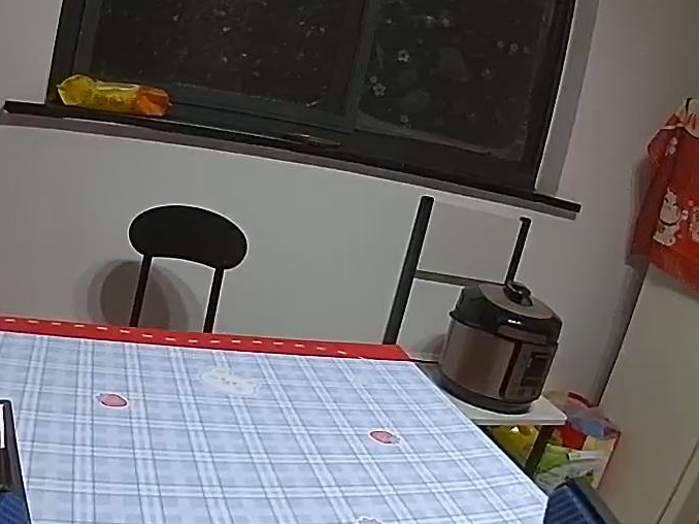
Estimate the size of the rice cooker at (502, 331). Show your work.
True size ≈ 31.4 cm
Edge pixels: (478, 407), (518, 284)
Size in pixels = √((518 − 478)² + (407 − 284)²) = 129 px
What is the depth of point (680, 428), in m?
1.56
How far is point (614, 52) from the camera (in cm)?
163.7
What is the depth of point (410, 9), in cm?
156.6
